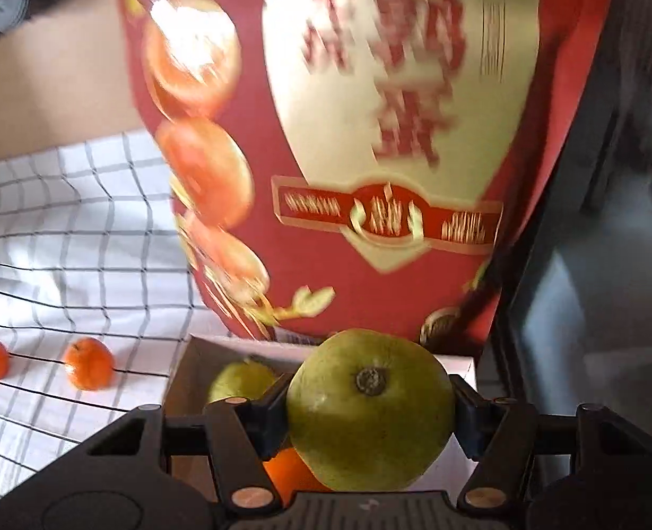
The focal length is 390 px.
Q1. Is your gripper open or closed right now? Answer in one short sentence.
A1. My gripper is partly open, with its fingers on either side of a round green fruit.

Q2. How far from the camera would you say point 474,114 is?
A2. It's 157 mm away.

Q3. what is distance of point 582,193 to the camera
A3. Its depth is about 227 mm.

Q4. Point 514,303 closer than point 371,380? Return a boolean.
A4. False

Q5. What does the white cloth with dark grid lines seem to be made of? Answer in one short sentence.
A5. It seems to be made of woven fabric.

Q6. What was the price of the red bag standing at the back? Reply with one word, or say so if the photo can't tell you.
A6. Unknown

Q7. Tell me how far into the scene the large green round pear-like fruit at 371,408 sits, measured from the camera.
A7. Roughly 97 mm.

